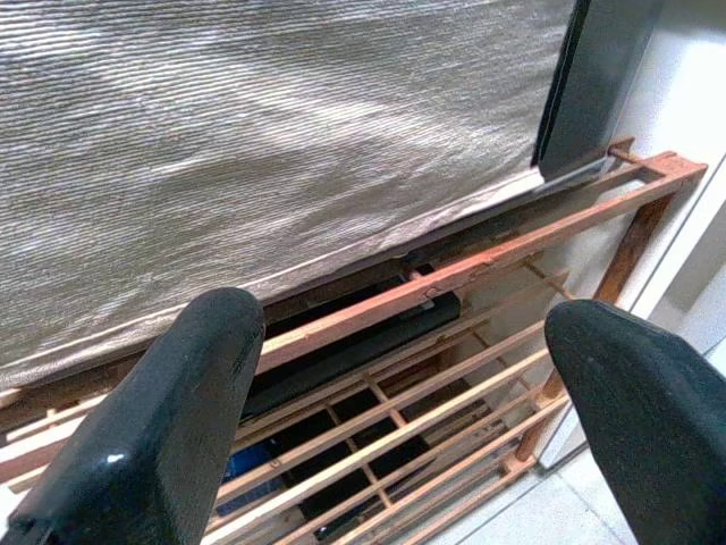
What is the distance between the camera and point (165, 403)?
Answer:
6.1 centimetres
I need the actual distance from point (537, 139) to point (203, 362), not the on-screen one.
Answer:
26.2 centimetres
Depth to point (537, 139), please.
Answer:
27.9 centimetres
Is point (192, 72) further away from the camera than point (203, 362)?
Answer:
yes
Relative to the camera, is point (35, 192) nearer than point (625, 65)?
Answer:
yes
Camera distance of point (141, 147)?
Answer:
15.5 centimetres
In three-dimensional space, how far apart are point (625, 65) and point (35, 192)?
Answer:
31.9 centimetres
